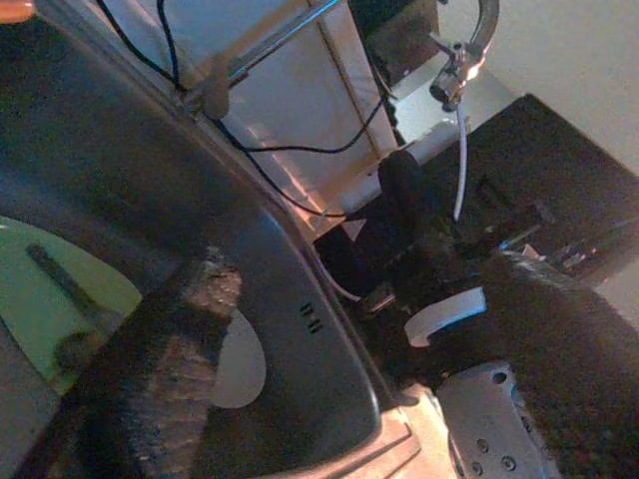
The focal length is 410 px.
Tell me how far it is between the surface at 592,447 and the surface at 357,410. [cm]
42.7
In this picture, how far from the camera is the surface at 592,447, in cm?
6.4
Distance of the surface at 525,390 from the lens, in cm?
8.0
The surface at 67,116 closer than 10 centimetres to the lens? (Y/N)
N
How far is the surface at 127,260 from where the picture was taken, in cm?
48.2
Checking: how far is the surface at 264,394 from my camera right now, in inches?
20.6
